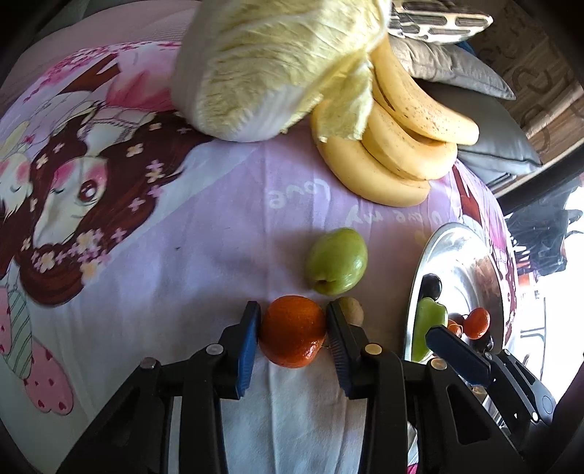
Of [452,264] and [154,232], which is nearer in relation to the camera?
[154,232]

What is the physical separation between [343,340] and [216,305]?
76 millimetres

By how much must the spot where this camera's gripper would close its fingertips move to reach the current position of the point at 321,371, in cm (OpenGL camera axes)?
(2.0, -4.5, -0.2)

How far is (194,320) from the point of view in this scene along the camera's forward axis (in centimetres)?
11.7

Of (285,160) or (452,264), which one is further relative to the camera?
(452,264)

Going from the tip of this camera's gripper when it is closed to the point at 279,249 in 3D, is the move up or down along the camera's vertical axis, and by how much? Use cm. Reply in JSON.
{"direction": "up", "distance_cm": 3.6}

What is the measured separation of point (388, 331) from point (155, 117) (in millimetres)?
266

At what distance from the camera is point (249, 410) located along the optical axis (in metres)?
0.109

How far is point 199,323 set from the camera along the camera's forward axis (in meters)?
0.117

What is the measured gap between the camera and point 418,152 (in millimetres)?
152

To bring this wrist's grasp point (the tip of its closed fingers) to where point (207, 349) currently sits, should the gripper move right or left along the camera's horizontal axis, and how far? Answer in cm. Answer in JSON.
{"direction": "left", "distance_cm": 3.3}

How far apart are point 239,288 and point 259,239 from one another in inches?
1.33

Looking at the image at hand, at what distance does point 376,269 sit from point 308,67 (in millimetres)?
149

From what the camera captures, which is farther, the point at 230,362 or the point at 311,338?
the point at 311,338

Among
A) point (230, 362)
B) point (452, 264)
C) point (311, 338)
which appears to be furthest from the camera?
point (452, 264)

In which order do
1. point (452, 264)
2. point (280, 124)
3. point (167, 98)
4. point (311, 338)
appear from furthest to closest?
point (452, 264)
point (167, 98)
point (280, 124)
point (311, 338)

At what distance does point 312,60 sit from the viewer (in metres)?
0.077

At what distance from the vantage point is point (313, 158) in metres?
0.177

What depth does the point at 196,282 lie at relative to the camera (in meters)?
0.123

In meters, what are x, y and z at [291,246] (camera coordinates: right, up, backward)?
(0.000, 0.003, -0.149)

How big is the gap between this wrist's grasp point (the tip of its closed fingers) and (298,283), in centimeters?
2.0

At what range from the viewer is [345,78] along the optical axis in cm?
8.7

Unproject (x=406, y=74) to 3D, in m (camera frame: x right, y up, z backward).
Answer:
(0.083, 0.127, -0.107)

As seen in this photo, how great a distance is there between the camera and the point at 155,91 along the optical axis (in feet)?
0.493

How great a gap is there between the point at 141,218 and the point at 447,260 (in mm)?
285

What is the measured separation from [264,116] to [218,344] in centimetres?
12.6

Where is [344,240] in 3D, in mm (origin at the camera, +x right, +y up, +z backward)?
(32, 7, -133)
